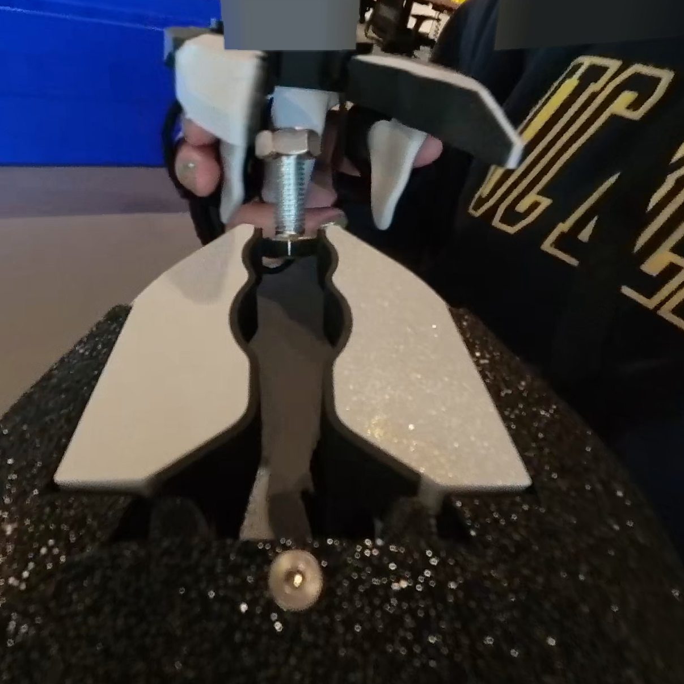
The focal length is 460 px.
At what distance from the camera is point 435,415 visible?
78mm

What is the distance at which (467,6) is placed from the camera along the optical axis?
0.323 m

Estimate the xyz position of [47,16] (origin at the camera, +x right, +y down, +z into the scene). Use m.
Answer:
(-0.173, -0.189, 0.221)

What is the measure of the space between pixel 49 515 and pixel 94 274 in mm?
210

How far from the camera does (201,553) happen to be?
0.055m

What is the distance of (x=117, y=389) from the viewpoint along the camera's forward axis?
75 millimetres

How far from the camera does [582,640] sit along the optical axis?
0.055 meters

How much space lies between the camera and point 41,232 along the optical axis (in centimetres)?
24.5

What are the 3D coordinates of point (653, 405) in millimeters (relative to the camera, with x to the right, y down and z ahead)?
(104, 19, 175)

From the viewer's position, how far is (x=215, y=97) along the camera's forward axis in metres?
0.100

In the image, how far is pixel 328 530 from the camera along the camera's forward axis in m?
0.181

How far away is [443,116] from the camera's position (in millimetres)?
131

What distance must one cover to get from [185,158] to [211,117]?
0.044 metres

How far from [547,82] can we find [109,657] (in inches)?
11.03

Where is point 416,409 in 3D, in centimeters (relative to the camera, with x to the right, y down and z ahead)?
(1.1, 1.0, 7.9)
